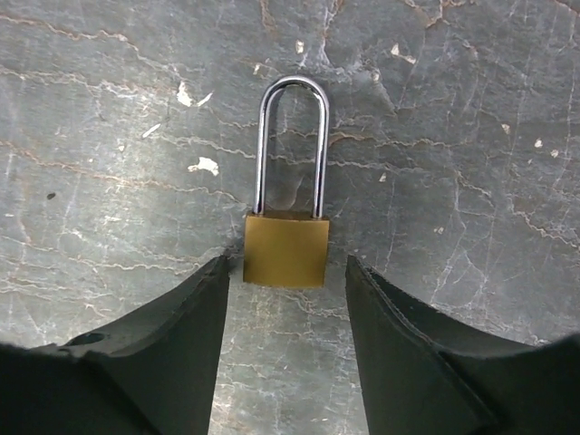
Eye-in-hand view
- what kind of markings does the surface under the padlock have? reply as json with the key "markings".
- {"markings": "pale cracks and chips"}
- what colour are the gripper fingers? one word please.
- black
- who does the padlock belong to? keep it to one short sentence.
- i can't tell who owns it from a photo.
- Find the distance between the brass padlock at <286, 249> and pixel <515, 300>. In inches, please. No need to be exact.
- approx. 4 inches
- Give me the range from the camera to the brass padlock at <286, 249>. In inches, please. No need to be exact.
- approx. 5 inches
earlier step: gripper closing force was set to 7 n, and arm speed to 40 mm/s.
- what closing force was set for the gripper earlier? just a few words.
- it was 7 n
